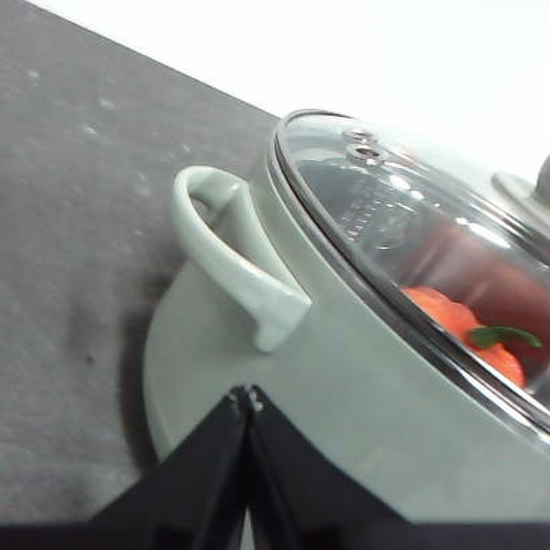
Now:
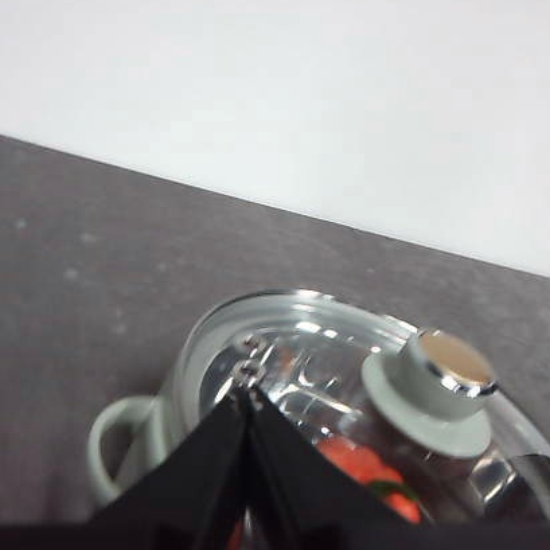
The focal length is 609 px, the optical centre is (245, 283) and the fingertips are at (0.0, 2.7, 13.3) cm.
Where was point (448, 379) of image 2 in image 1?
out of view
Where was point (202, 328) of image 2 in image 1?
[290, 127]
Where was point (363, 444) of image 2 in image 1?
[457, 299]
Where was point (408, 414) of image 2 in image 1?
out of view
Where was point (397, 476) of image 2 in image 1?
[500, 323]
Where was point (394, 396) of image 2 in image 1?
[540, 202]
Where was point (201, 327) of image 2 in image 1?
[287, 125]
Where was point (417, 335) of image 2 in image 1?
out of view
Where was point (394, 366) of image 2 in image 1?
[545, 164]
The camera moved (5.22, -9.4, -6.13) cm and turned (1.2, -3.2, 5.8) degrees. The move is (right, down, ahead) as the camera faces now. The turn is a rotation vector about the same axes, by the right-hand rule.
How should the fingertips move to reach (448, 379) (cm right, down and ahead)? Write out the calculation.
Same point in image 1: out of view, so can't triangulate
Depth ≈ 27.7 cm
Right of the camera = (x − centre x) × depth ÷ focal length = (448 − 245) × 27.7 ÷ 609 = 9.2 cm
Down from the camera = (y − centre y) × depth ÷ focal length = (379 − 283) × 27.7 ÷ 609 = 4.4 cm
From the fingertips = (right, down, depth) − fingertips = (9.2, 4.4, 27.7) − (0.0, 2.7, 13.3) = (9.2, 1.7, 14.4) cm
Between the fingers? no
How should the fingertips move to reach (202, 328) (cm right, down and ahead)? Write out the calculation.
Same point in image 1: (290, 127)
Lens distortion: small
Without the rotation = (290, 127) rotated by (-1.2, 3.2, -5.8) degrees = (309, 134)
Shift in y = 134 − 328 = -194 px
Pixels from centre = 134 − 283 = -149 px
Depth = (focal length × move down − pixels from centre × move ahead) ÷ shift = (609 × (-9.4) − (-149) × (-6.13)) ÷ (-194) = (-5724.6 − 913.37) ÷ (-194) = -6637.97 ÷ (-194) = 34.2 cm
Right of the camera = (x − centre x) × depth ÷ focal length = (202 − 245) × 34.2 ÷ 609 = -2.4 cm
Down from the camera = (y − centre y) × depth ÷ focal length = (328 − 283) × 34.2 ÷ 609 = 2.5 cm
From the fingertips = (right, down, depth) − fingertips = (-2.4, 2.5, 34.2) − (0.0, 2.7, 13.3) = (-2.4, -0.2, 20.9) cm
Between the fingers? no
